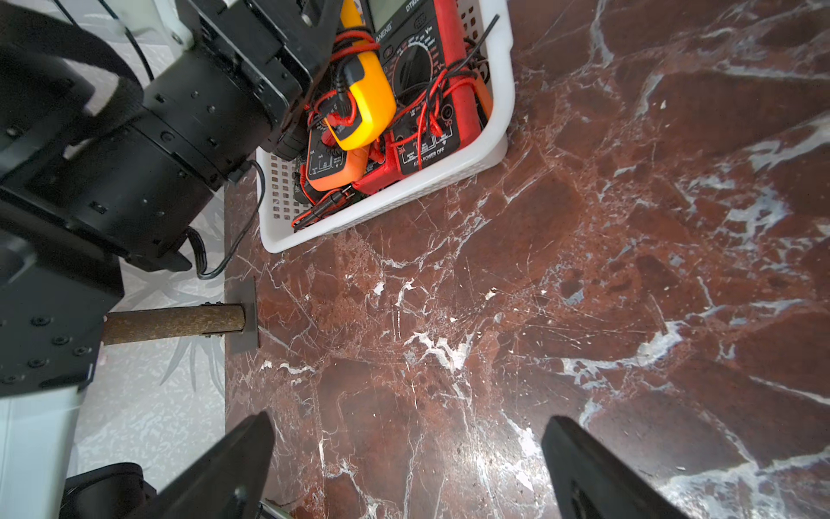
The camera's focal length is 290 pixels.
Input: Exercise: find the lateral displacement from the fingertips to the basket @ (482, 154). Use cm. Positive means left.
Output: -5.1
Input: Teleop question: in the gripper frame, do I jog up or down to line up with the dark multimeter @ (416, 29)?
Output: up
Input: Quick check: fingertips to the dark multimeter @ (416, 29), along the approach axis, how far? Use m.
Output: 0.242
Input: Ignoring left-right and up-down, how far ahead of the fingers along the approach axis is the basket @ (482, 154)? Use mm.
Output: 147
